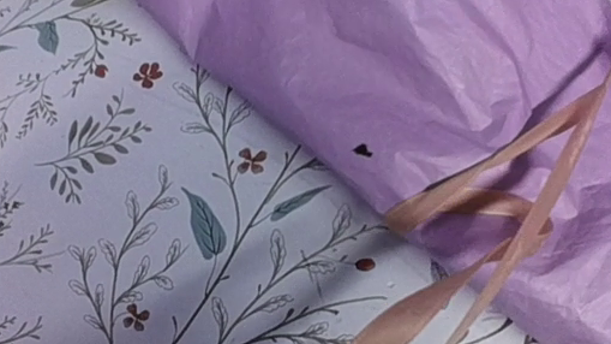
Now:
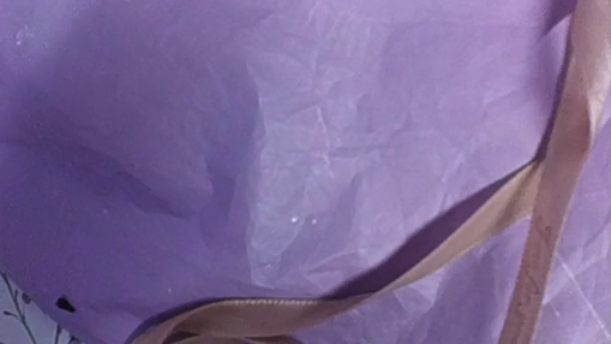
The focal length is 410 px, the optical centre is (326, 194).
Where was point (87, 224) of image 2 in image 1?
[377, 116]
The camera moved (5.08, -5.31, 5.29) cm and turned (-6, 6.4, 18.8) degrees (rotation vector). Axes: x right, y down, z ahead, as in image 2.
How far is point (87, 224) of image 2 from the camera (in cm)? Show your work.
In image 1: (377, 116)
Lens distortion: too large to triangulate
Estimated depth ≈ 9.2 cm
